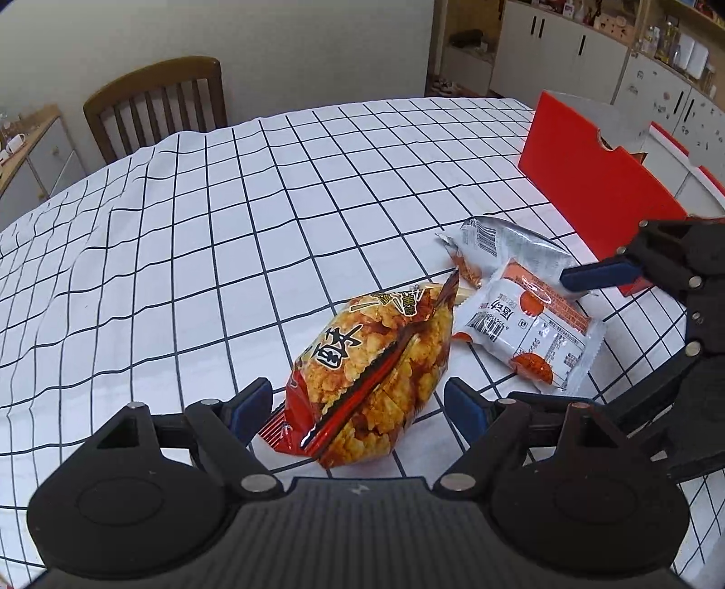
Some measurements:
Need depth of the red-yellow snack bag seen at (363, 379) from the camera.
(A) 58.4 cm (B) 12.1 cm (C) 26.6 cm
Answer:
B
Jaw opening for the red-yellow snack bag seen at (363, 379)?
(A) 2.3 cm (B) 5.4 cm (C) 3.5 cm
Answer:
B
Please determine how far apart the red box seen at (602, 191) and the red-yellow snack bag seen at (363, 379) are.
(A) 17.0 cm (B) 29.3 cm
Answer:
B
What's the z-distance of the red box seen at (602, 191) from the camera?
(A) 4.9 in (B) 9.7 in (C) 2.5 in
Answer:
B
